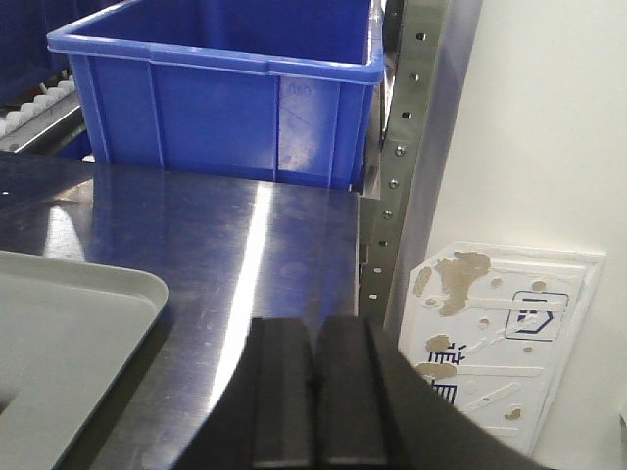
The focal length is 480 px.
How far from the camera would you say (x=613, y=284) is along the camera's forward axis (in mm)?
811

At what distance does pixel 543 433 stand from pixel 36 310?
96.9 cm

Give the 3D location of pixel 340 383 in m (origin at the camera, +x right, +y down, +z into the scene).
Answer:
(0.005, 0.030, 0.089)

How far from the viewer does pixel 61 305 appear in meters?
0.332

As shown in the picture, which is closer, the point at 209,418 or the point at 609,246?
the point at 209,418

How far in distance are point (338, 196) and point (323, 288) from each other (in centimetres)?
17.5

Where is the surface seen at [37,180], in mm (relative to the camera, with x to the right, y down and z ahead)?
(-292, -39, 516)

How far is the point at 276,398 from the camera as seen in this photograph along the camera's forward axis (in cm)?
8.4

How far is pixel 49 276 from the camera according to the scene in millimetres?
351

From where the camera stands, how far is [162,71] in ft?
1.652

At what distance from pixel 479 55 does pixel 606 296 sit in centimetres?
47.4

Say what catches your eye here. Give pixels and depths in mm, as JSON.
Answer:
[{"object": "stained white panel", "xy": [499, 324], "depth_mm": 846}]

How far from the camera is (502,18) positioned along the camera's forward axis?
2.073 ft

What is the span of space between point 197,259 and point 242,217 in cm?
8.4

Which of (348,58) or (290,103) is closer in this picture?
(290,103)

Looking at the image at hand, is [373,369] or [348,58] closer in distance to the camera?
[373,369]

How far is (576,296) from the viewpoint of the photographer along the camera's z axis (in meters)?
0.824

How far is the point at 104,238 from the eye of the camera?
0.421 meters
